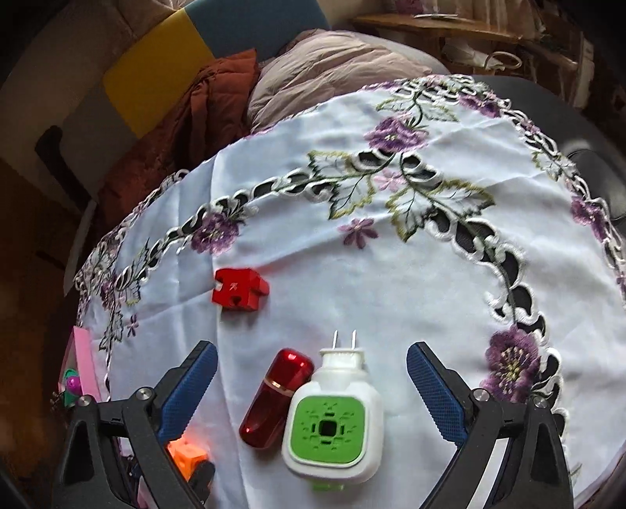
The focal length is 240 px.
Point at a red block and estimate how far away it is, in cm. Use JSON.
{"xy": [240, 292], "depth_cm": 17.7}
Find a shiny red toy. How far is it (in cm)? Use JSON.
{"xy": [290, 370], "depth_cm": 13.4}
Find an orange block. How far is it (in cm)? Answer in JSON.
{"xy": [186, 455], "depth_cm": 12.7}
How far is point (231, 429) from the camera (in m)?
0.15
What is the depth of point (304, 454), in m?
0.09
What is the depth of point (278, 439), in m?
0.13
